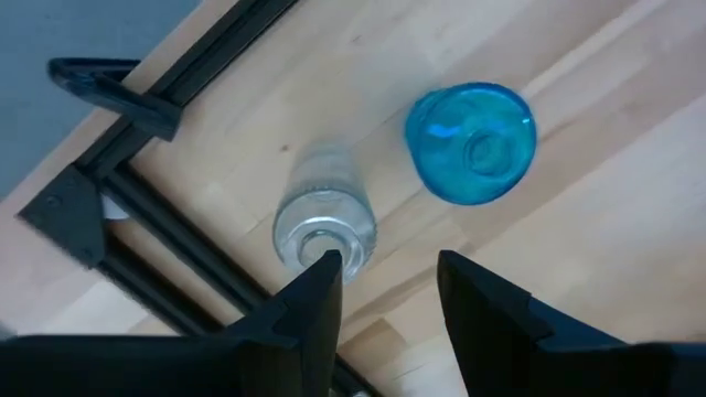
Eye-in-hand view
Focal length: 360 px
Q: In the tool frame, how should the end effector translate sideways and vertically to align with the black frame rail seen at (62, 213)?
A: 228 millimeters to the left / 41 millimeters down
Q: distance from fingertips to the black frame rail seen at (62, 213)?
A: 273 millimeters
